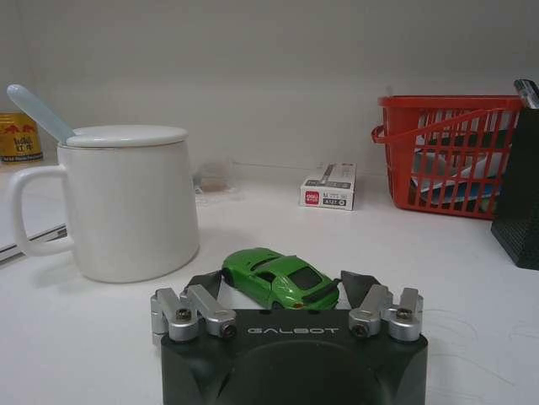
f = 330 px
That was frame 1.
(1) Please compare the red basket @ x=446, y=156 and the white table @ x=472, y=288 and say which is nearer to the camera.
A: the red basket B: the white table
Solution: B: the white table
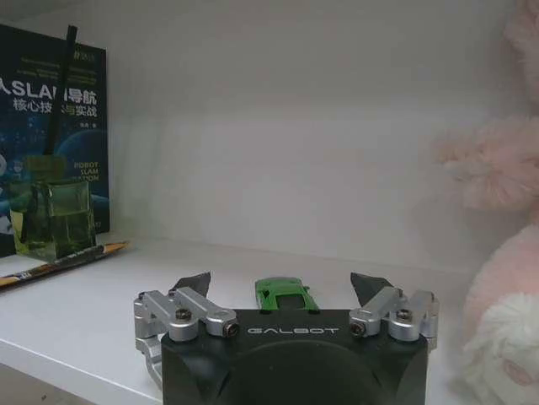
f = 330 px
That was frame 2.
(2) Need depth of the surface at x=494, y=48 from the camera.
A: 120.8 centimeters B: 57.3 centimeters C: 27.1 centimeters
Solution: C: 27.1 centimeters
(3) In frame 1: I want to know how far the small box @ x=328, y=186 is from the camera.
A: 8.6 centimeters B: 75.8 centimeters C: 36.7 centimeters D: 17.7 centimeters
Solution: C: 36.7 centimeters
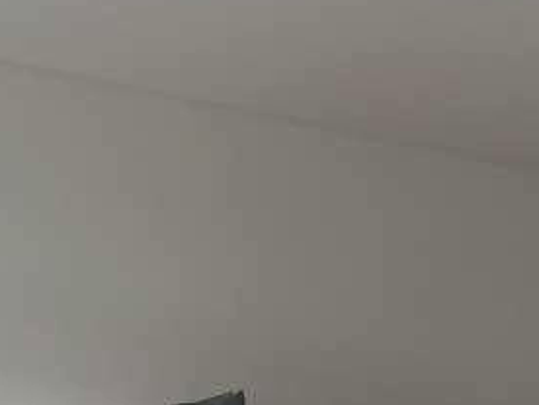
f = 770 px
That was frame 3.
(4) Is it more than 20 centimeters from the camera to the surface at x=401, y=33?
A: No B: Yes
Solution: B: Yes
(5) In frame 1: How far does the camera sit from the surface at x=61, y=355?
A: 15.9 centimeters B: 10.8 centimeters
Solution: A: 15.9 centimeters
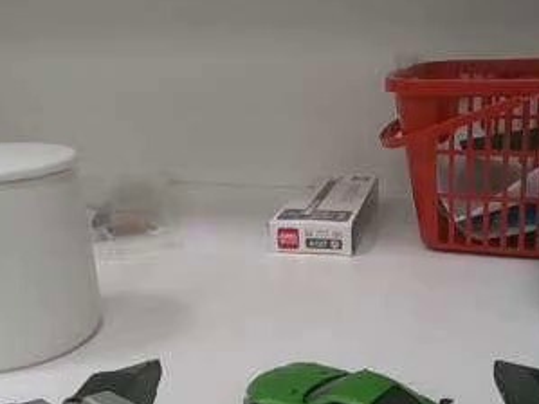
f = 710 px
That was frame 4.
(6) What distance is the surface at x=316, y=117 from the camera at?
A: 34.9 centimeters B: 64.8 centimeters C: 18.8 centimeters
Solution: B: 64.8 centimeters
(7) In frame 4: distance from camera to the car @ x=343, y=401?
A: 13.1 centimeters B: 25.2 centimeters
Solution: B: 25.2 centimeters
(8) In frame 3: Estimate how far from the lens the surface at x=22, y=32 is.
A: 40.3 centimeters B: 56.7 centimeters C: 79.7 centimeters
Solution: A: 40.3 centimeters
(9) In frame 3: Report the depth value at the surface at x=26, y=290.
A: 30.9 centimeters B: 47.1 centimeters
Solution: B: 47.1 centimeters
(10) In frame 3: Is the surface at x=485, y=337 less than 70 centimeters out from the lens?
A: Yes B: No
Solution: A: Yes
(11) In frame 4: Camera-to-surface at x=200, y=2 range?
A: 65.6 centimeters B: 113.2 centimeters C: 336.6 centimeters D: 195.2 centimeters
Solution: A: 65.6 centimeters
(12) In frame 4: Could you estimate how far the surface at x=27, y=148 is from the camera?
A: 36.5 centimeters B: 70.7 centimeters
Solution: A: 36.5 centimeters
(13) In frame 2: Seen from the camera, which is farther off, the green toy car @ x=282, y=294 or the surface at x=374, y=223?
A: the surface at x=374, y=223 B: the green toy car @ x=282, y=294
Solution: A: the surface at x=374, y=223
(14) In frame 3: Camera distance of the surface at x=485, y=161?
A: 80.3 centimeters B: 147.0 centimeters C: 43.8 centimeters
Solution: C: 43.8 centimeters
